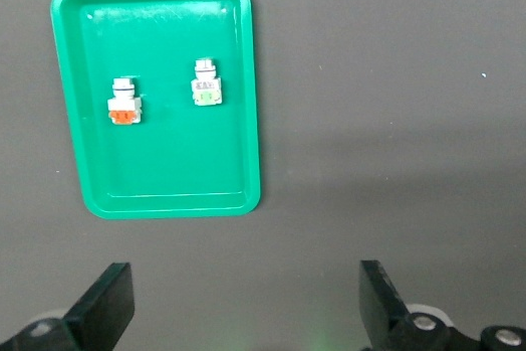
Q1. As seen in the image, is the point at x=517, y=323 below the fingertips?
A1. Yes

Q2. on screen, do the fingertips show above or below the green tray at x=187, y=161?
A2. Below

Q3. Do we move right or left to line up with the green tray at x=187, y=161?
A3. Left

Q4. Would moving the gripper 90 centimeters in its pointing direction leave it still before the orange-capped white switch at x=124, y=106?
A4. No

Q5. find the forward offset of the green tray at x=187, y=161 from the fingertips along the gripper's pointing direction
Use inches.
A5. Roughly 16.7 inches

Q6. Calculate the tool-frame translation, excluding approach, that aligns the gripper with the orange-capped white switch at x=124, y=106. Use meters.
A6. 0.195 meters to the left / 0.076 meters up

